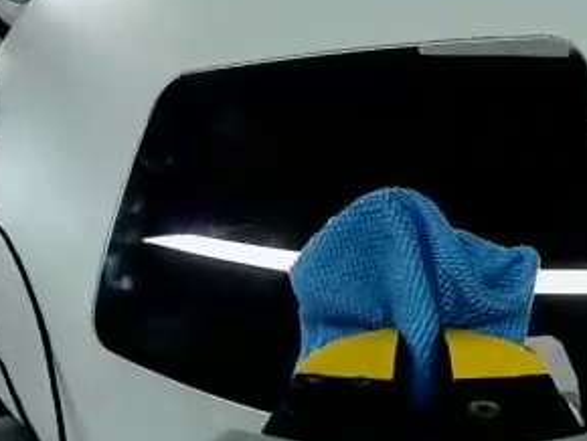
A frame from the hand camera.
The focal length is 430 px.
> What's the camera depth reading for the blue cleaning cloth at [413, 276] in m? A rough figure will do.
0.11m.
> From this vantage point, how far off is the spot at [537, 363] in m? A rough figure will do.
0.08m.
